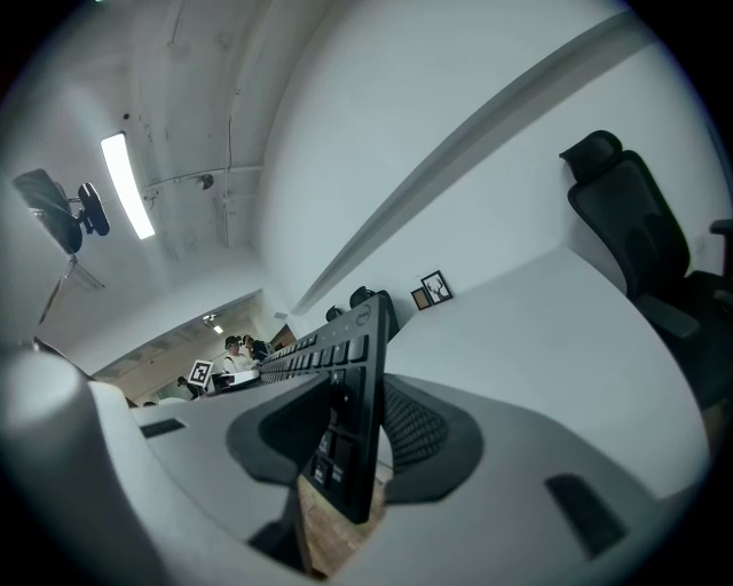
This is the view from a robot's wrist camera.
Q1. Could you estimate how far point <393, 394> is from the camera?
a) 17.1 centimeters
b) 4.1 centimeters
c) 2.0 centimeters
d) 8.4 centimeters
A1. d

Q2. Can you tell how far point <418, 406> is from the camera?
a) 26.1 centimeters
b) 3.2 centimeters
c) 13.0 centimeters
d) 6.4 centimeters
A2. d

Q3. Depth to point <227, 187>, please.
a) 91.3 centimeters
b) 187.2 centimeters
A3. a

